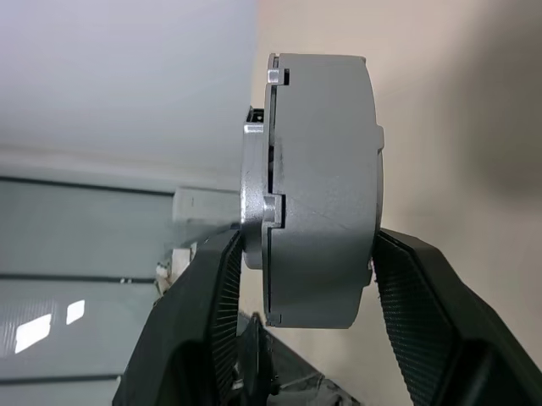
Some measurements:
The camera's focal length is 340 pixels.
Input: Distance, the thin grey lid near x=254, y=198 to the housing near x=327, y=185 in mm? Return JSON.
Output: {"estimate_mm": 20}
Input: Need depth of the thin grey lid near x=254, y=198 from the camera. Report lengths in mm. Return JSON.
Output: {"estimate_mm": 93}
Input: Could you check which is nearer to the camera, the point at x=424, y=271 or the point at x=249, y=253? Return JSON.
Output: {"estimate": "point at x=424, y=271"}
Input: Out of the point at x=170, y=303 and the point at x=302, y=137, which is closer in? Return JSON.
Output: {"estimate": "point at x=170, y=303"}
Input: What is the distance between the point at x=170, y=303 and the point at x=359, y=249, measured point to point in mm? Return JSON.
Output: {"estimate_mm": 48}
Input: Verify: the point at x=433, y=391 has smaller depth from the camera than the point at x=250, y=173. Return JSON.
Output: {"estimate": true}
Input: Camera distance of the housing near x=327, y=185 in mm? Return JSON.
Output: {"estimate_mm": 86}
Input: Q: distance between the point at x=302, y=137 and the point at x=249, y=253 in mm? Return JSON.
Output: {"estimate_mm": 36}
